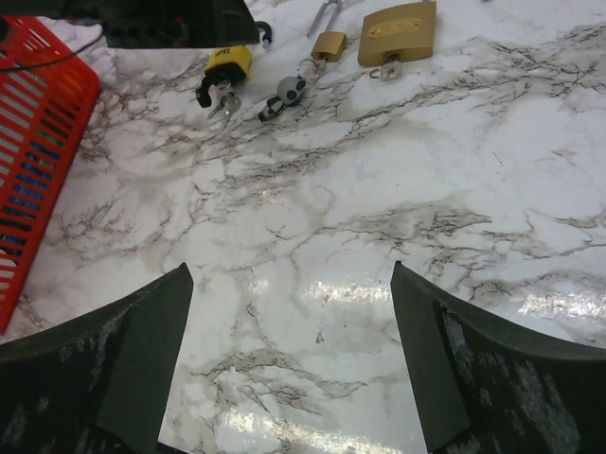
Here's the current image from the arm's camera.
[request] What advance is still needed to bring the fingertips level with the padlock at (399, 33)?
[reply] 10.3 inches.
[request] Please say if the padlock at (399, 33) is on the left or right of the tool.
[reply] Right.
